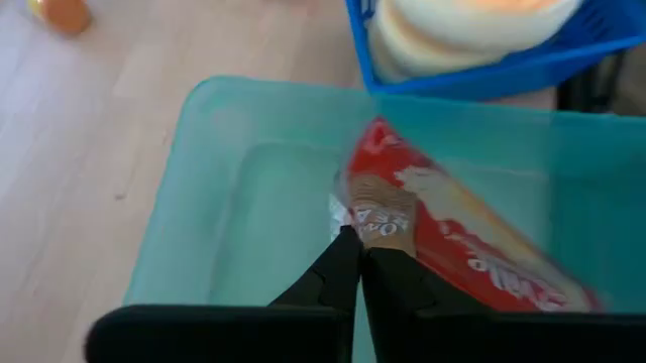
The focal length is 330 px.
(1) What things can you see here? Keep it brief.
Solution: Teal bin, red packet, blue basket with a pale rounded item, orange-brown object, black gripper
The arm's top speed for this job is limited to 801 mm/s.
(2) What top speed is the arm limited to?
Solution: The arm is limited to 801 mm/s.
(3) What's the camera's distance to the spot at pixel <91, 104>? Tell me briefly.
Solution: Its depth is about 25.8 cm.
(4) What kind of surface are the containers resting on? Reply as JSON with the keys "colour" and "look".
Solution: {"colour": "light brown", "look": "wood-like"}
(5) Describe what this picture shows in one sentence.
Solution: A black gripper is positioned at a shiny red packet over a translucent teal bin, with a blue basket behind it.
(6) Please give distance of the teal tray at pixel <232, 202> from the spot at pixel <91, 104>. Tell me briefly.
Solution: I'd say 14.7 cm.
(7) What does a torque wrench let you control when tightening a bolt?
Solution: How much turning force is applied
